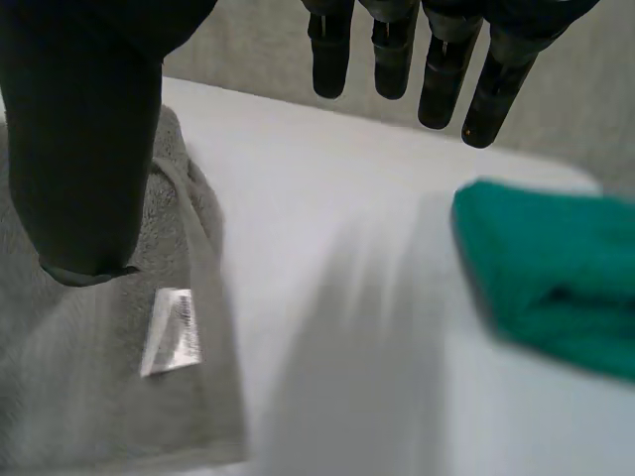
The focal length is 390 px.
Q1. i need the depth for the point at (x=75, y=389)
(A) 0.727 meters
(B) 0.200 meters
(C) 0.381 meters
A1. (B) 0.200 meters

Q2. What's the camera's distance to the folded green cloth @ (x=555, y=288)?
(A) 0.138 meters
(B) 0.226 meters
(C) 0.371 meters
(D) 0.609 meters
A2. (B) 0.226 meters

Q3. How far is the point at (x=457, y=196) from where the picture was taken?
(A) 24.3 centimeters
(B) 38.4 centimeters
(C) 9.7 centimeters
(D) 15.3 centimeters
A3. (B) 38.4 centimeters

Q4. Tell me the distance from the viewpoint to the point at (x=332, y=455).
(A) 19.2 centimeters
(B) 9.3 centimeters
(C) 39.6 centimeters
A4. (A) 19.2 centimeters

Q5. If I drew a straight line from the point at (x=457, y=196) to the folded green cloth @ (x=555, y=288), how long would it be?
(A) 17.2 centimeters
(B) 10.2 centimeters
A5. (A) 17.2 centimeters

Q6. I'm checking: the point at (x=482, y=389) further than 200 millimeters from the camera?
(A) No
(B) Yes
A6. (B) Yes

